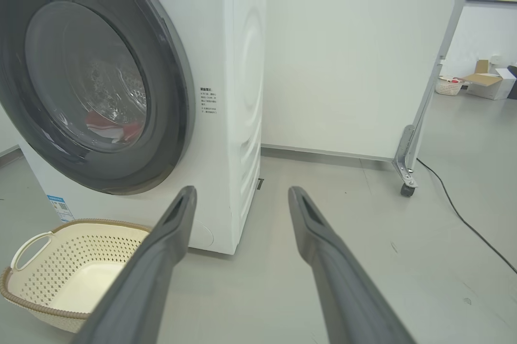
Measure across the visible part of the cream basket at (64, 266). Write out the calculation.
True span ≈ 21.9 cm
Edges: (31, 313), (99, 219)
Span in pixels = √((99 - 31)² + (313 - 219)²) = 116 px
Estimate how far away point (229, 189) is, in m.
0.49
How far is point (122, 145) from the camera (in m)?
0.51
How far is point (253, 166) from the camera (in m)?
0.75
